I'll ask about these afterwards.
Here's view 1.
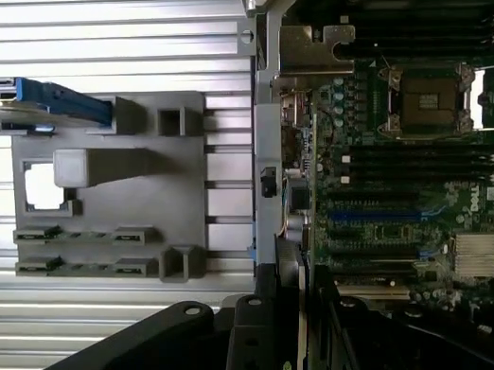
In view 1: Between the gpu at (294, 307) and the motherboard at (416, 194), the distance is 29 centimetres.
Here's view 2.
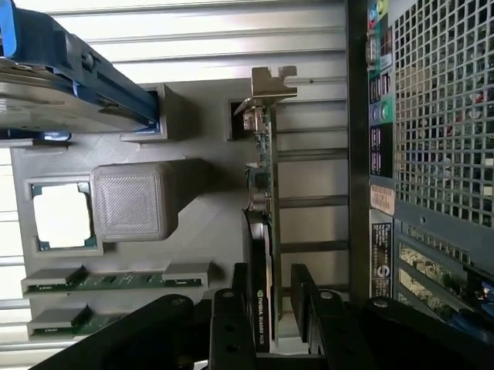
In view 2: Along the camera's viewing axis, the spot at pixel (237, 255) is 26 centimetres out.
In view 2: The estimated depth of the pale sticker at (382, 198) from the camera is 22 centimetres.
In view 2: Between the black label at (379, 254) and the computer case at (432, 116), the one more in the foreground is the computer case.
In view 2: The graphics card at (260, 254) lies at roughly 18 centimetres from the camera.
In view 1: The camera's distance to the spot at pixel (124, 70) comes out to 42 centimetres.
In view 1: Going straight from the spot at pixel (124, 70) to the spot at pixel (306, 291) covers 36 centimetres.
